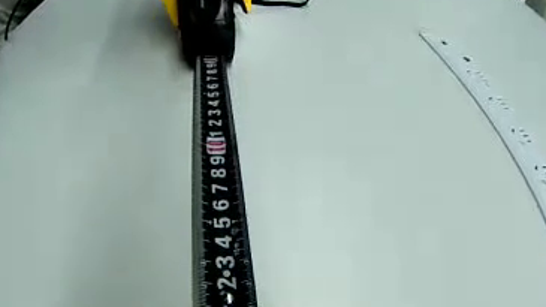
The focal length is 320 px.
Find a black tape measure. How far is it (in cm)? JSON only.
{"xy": [225, 295], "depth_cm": 12.1}
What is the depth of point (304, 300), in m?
0.139
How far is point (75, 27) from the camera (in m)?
0.345
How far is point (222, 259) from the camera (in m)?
0.133
